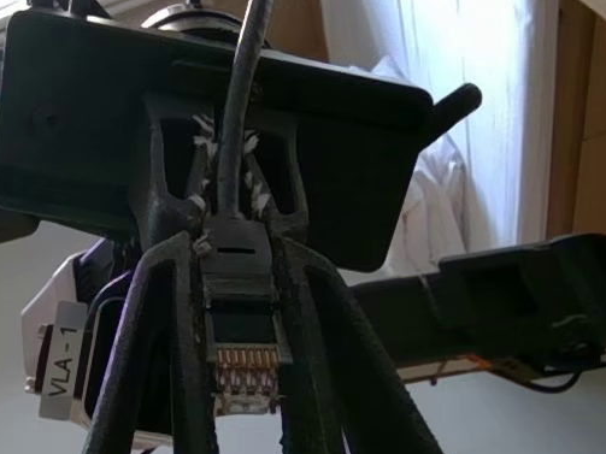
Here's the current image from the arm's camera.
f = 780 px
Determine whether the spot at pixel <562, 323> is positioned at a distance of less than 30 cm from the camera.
No
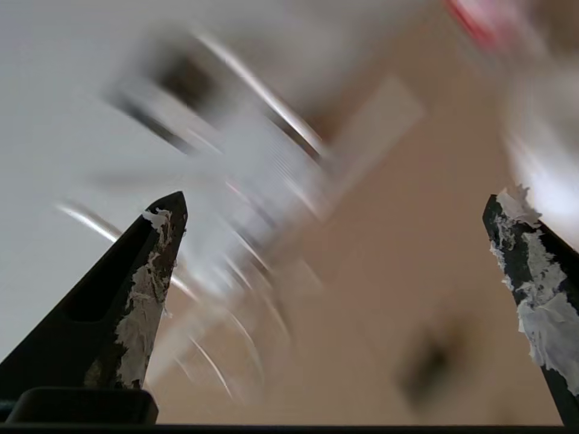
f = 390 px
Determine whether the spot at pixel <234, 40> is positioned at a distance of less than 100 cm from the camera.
Yes
